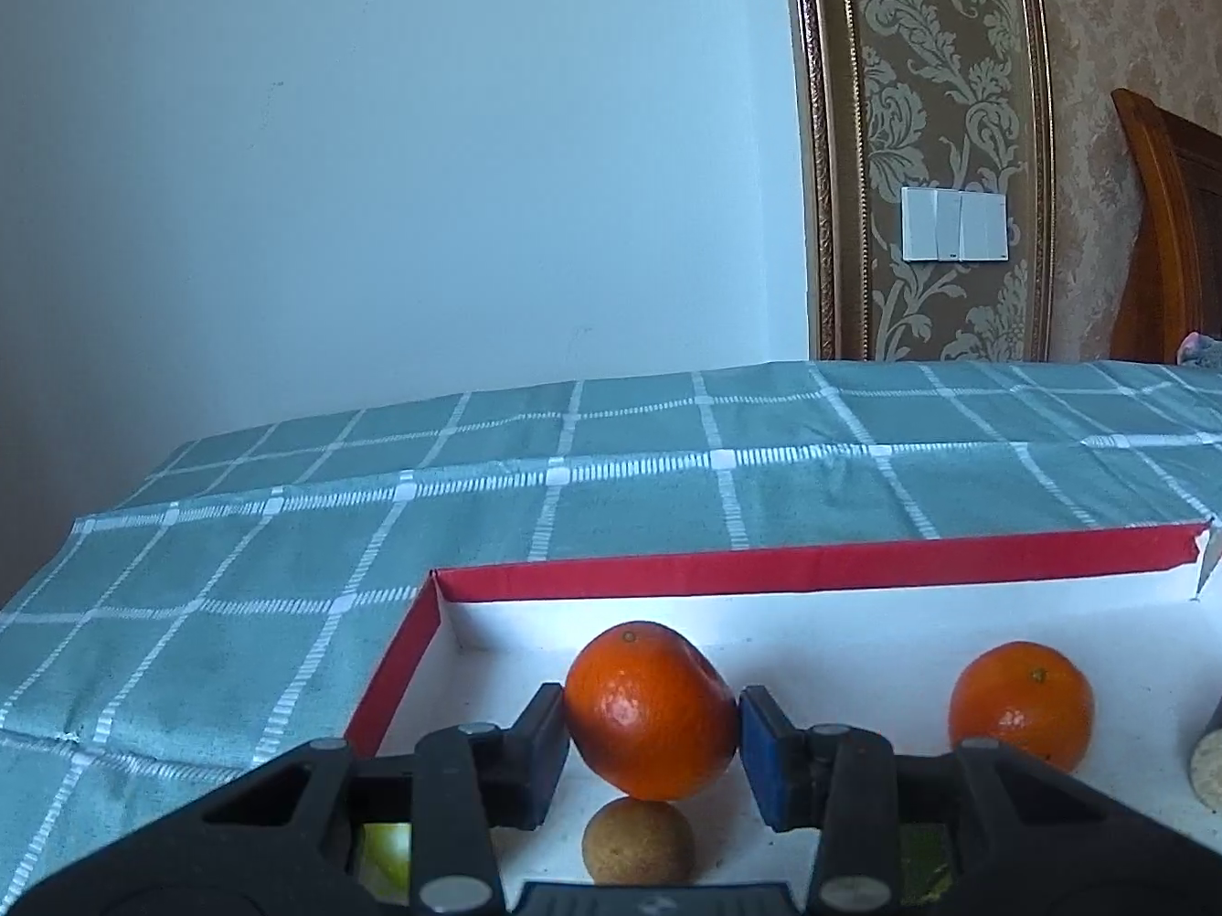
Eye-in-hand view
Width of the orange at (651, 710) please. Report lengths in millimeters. 33 millimeters
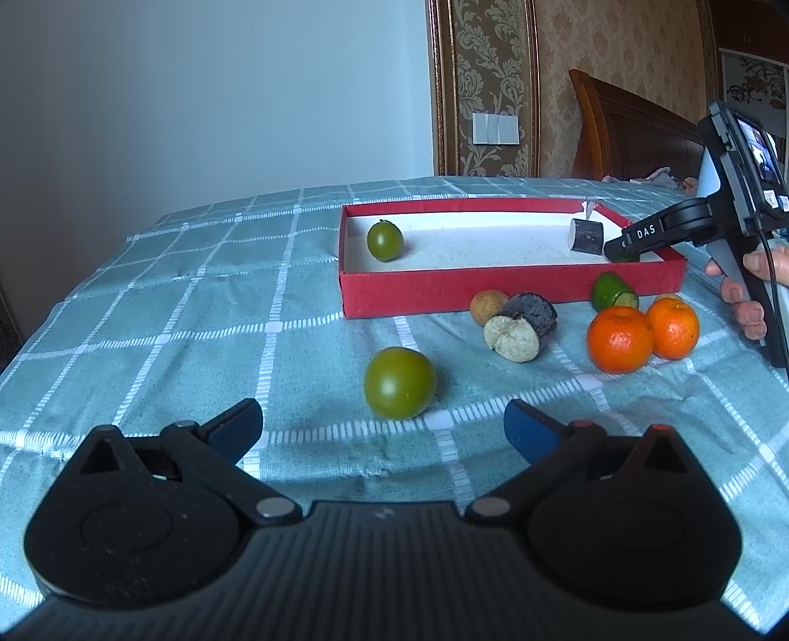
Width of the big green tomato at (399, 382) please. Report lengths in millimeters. 33 millimeters
